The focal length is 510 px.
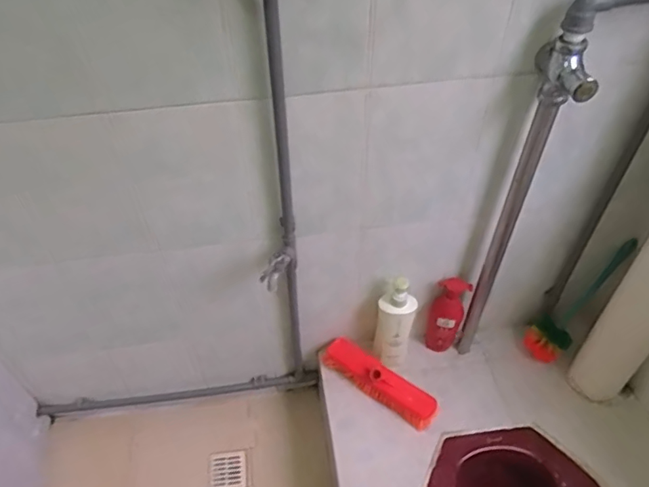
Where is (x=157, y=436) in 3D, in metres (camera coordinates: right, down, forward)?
(-0.450, 0.519, 1.348)

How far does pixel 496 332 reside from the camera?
1.307m

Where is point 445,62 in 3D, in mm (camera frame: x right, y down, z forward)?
(188, -283, 800)

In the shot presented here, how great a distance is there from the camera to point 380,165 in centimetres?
93.1

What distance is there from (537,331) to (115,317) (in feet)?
3.221

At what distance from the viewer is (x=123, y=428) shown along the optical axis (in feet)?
4.418

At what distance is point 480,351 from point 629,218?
0.450 m

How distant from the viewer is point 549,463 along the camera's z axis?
1103 mm

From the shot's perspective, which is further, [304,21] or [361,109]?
[361,109]

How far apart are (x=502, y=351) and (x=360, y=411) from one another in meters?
0.393

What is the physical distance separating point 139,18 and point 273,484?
3.492 feet

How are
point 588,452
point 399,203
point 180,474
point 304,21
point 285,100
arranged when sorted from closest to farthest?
point 304,21 → point 285,100 → point 399,203 → point 588,452 → point 180,474

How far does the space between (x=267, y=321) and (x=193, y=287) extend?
0.193 m

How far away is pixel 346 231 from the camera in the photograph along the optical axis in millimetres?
1015

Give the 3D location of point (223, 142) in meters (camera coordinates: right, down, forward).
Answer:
(-0.169, -0.169, 0.838)

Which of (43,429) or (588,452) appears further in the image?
(43,429)

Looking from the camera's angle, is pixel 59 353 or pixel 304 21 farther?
pixel 59 353

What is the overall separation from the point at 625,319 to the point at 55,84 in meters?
1.108

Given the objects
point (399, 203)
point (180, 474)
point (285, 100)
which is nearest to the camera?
point (285, 100)

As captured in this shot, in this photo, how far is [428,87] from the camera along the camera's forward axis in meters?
0.826

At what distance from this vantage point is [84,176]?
0.863 metres

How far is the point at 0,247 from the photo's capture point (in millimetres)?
921

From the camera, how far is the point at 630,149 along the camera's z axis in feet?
3.050
